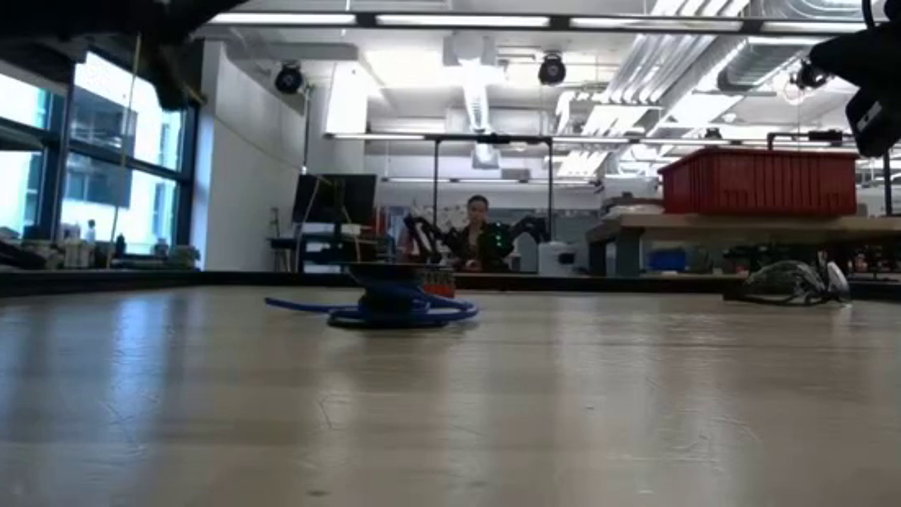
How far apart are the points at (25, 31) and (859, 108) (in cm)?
66.0
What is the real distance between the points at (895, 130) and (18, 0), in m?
0.647
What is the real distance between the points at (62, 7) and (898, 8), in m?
0.629
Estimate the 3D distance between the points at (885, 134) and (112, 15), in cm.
59.7
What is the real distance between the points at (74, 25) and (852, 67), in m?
0.561
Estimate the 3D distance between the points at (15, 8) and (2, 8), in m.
0.007
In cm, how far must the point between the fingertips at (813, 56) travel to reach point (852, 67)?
2.6
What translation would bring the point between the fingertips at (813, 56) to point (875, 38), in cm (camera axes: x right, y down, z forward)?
3.5, -0.9, -1.3
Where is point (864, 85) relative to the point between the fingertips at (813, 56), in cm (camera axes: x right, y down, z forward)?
3.6, 2.1, -0.1
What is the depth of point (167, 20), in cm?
42.0
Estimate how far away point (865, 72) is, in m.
0.378
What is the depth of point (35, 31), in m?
0.386
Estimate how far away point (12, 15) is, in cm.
37.1
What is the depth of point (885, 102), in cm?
38.7
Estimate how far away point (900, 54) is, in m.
0.357
